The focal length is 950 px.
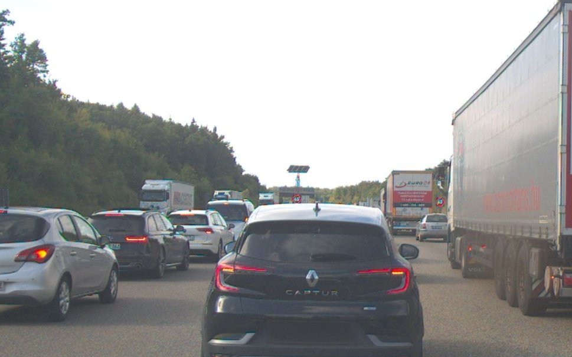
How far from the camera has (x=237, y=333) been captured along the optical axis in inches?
286

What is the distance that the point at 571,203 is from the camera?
1077 centimetres

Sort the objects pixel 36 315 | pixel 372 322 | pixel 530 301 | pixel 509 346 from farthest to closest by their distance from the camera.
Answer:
1. pixel 530 301
2. pixel 36 315
3. pixel 509 346
4. pixel 372 322

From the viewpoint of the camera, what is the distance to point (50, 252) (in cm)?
1279

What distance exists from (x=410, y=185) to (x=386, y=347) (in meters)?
52.9

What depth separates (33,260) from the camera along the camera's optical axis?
12.8m

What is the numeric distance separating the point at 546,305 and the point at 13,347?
7308 millimetres

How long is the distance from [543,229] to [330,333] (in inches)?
229

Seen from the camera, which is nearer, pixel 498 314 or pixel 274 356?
pixel 274 356

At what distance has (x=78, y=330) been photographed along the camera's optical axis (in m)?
12.3

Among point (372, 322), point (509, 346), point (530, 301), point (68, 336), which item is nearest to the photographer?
point (372, 322)

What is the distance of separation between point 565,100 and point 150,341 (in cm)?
559

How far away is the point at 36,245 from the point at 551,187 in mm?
6597

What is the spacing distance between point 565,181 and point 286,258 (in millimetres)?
5017

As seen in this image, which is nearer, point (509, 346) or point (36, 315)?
point (509, 346)

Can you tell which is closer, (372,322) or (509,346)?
(372,322)

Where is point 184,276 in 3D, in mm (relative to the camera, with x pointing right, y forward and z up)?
(-2302, 22123, -2137)

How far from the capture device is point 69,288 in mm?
13278

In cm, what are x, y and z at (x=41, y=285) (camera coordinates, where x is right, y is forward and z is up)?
(-312, 1266, -131)

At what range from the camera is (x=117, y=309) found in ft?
49.3

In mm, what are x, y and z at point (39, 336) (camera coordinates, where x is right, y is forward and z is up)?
(-2966, 11926, -1831)

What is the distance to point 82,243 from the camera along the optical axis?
1414 cm

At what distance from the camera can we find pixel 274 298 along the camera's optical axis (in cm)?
714
